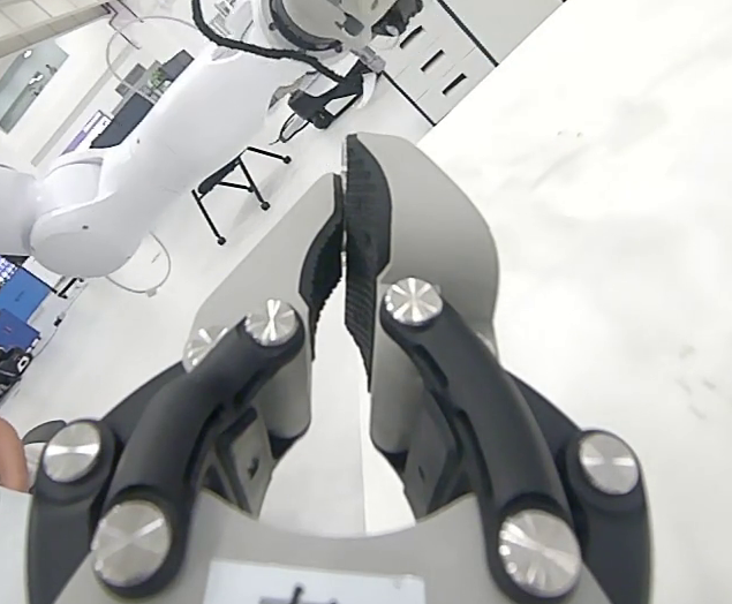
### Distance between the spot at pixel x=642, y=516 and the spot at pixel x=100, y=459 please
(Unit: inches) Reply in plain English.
The spot at pixel x=642, y=516 and the spot at pixel x=100, y=459 are 2.7 inches apart.

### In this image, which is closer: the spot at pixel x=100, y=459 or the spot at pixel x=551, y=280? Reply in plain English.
Checking the spot at pixel x=100, y=459 against the spot at pixel x=551, y=280, the one with less depth is the spot at pixel x=100, y=459.

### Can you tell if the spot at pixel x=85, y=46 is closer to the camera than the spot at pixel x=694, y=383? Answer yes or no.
No

